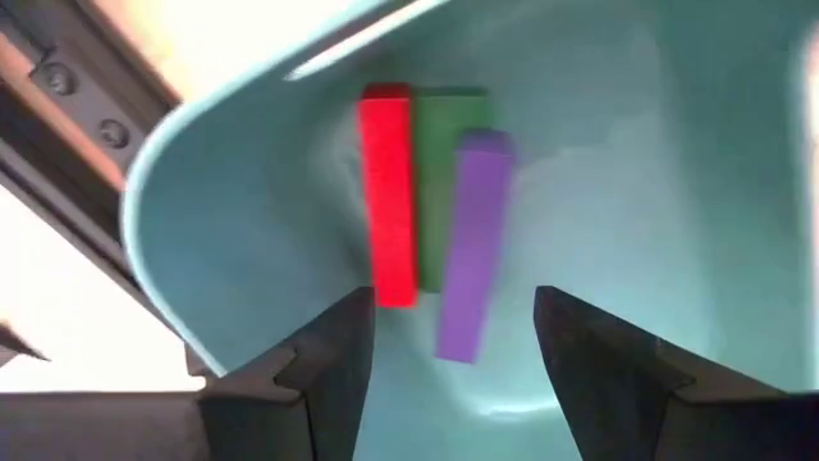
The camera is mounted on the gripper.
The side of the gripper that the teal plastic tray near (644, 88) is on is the right.
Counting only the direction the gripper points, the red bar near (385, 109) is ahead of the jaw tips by 29 millimeters.
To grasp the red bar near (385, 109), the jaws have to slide left.
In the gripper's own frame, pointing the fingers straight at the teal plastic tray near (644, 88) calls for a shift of 63 millimeters to the right and 54 millimeters up.
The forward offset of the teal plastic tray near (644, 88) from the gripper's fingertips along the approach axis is 42 millimeters.
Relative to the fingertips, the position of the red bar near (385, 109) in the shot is higher.
